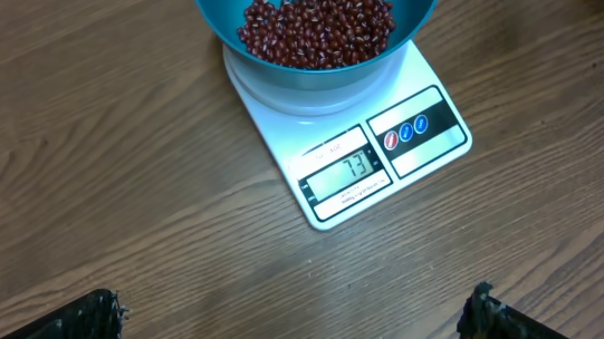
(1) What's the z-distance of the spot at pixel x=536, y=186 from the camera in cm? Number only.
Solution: 30.6
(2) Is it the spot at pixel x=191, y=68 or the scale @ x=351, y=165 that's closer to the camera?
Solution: scale @ x=351, y=165
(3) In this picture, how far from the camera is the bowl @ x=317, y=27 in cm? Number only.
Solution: 29.0
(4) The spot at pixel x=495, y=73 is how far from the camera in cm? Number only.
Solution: 33.2
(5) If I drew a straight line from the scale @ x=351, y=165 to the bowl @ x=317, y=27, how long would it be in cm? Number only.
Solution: 11.3
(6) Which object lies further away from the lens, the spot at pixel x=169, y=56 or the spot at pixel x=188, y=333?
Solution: spot at pixel x=169, y=56
